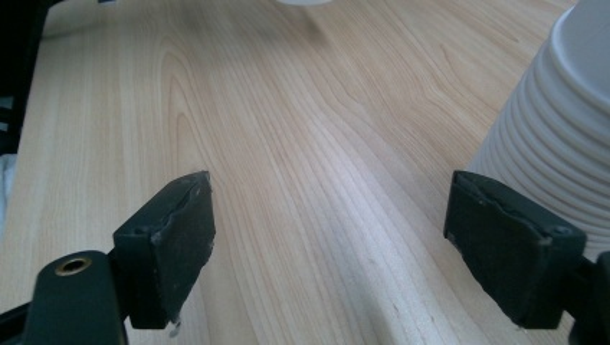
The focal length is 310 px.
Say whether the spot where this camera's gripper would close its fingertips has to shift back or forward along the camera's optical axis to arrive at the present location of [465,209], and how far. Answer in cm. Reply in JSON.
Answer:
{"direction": "back", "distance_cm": 2.8}

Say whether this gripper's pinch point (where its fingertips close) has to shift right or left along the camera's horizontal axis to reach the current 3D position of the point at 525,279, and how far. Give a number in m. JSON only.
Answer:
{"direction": "right", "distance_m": 0.037}

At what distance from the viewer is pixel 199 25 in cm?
31.8

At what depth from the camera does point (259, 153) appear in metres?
0.218

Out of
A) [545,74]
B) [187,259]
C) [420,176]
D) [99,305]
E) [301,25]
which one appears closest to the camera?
[99,305]

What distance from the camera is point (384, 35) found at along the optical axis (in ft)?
0.927

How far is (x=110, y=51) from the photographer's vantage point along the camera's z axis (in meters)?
0.306

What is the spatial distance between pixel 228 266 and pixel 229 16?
0.863ft

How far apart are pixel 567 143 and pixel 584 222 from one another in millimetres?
37

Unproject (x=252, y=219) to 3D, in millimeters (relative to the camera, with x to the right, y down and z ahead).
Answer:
(-32, 29, 190)

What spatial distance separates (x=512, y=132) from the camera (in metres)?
0.122

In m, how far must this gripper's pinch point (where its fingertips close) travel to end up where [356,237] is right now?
0.075

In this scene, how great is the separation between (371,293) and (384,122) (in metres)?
0.119

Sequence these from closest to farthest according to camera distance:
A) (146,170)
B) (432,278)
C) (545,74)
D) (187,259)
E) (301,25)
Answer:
(187,259) → (545,74) → (432,278) → (146,170) → (301,25)

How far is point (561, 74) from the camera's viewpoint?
9.7 centimetres

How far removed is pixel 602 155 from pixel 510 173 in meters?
0.034

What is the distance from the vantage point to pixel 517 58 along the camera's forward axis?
252 mm

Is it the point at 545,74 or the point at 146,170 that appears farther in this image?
the point at 146,170

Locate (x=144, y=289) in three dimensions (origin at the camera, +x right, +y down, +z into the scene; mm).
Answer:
(-34, 25, 67)

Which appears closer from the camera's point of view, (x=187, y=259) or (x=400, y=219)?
(x=187, y=259)

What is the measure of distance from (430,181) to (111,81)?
28.0cm

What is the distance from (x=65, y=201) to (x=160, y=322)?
191mm

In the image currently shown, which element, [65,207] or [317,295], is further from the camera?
[65,207]

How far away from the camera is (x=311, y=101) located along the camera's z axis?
0.795 feet

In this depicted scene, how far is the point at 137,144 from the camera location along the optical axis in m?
0.233

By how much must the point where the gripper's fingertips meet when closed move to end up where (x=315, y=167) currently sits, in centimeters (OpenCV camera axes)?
(-0.1, -1.0, 9.5)

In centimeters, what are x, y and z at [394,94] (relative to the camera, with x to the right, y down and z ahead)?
(6.9, -6.0, 24.0)
